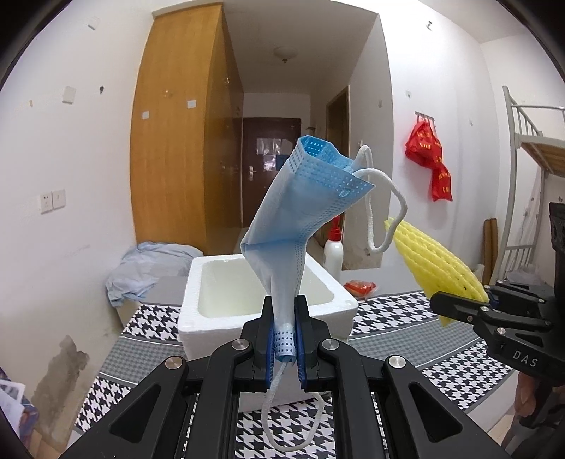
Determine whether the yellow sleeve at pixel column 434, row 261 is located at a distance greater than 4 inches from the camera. yes
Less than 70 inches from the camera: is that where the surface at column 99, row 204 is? yes
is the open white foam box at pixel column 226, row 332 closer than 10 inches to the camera yes
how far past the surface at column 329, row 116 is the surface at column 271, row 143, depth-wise By about 44.1 inches.
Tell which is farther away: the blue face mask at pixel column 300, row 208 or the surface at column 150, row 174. The surface at column 150, row 174 is deeper.
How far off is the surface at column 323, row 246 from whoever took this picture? The depth is 121.5 inches.
